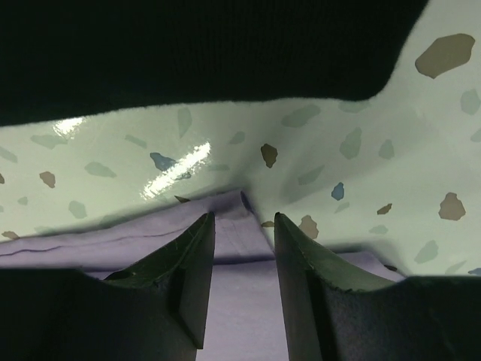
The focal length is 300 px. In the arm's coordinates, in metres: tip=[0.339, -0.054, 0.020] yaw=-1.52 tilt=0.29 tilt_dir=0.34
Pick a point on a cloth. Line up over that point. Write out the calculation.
Cloth: pixel (244, 330)
Spot straight below the gripper: (245, 209)
Gap right in the picture ≈ -0.002 m
Gap up in the picture ≈ -0.136 m
Picture right, in the arm's axes = (cos(yaw), sin(yaw)) = (cos(-1.52), sin(-1.52)) = (0.051, -0.999)
Picture up, in the arm's axes = (-sin(yaw), cos(yaw)) = (0.999, 0.051)
Move = gap right · picture right + gap up · picture up = -0.002 · (0.051, -0.999) + (-0.136) · (0.999, 0.051) = (-0.136, -0.005) m
New position = tip + move = (0.339, -0.054) + (-0.136, -0.005) = (0.203, -0.059) m
Distance to move = √((-0.136)² + (-0.005)²) = 0.136 m
Lined up to begin with (within 0.02 m)? 0.136 ≥ 0.02, so no
